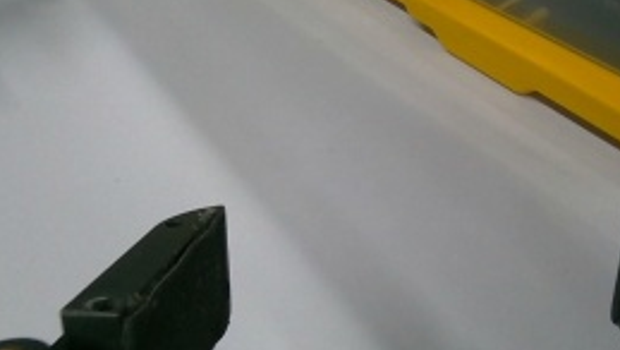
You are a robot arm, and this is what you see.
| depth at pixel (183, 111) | 11.2 inches. |
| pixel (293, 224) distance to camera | 8.6 inches. |
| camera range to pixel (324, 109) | 10.1 inches. |
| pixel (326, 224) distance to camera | 8.4 inches. |
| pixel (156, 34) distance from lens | 13.3 inches. |
